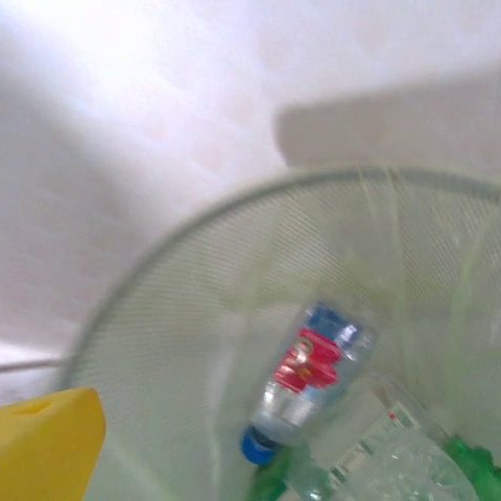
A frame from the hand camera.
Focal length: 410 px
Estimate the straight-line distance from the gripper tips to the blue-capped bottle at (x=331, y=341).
Estimated at 0.210m.
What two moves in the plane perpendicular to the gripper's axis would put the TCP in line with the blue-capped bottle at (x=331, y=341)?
Move 0.019m right and 0.112m down.
